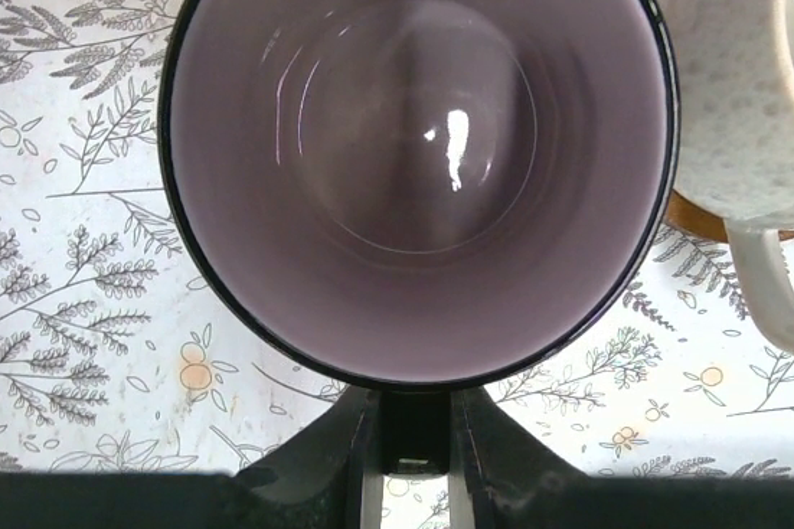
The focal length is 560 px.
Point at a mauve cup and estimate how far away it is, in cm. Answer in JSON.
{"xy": [418, 139], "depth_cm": 12.6}
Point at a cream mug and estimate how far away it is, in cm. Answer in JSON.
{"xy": [777, 28], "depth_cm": 11.0}
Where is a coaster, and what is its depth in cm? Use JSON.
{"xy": [683, 215], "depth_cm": 20.0}
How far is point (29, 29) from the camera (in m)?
0.20
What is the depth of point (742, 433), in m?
0.23
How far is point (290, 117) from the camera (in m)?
0.12
